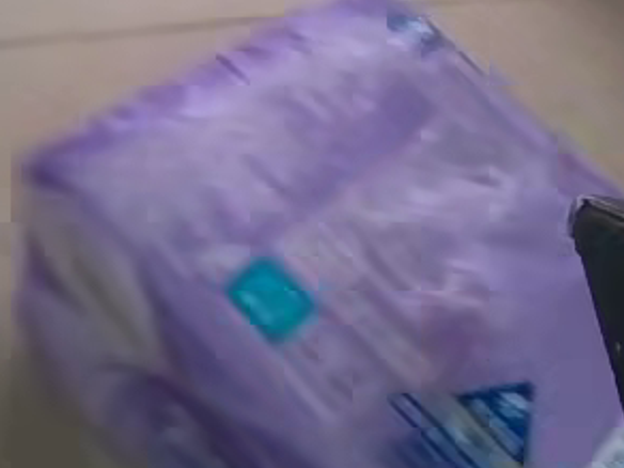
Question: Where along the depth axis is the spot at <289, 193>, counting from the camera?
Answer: Roughly 142 mm from the viewpoint.

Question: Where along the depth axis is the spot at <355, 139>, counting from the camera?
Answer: Roughly 154 mm from the viewpoint.

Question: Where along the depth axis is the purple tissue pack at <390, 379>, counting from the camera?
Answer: Roughly 126 mm from the viewpoint.

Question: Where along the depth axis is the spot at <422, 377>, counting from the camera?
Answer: Roughly 128 mm from the viewpoint.

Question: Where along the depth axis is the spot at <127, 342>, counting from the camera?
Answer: Roughly 137 mm from the viewpoint.

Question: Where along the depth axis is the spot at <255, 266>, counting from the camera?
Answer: Roughly 131 mm from the viewpoint.

